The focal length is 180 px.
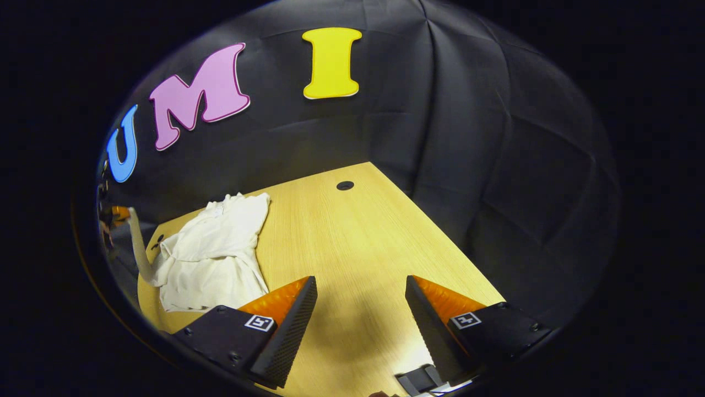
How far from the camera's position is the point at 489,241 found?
51.4cm

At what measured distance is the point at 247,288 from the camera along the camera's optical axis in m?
0.262

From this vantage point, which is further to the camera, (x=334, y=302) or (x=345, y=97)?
(x=345, y=97)

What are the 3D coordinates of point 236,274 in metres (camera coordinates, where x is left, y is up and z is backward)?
(0.248, -0.172, -0.283)

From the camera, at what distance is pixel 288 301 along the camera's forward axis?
0.330 ft

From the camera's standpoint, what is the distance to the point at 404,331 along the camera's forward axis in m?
0.188

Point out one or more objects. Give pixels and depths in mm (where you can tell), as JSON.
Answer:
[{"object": "light wooden desk", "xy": [352, 242], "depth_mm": 358}, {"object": "crumpled cream-white cloth garment", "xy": [212, 256], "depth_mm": 325}, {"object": "thin strip", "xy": [139, 251]}]

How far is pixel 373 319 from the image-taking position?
0.215 metres

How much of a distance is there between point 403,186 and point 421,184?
7.8cm

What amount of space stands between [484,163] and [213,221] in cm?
94.3

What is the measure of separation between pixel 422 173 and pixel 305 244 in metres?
0.511

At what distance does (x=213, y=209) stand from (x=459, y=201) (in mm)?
936

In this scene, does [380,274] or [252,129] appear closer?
[380,274]

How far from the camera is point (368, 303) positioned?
0.790 ft

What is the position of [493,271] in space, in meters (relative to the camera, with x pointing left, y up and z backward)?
(-0.557, -0.308, -0.489)

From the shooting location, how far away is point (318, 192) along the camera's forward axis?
1.774 feet

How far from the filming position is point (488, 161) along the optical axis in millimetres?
452

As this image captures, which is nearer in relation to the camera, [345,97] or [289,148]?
[345,97]
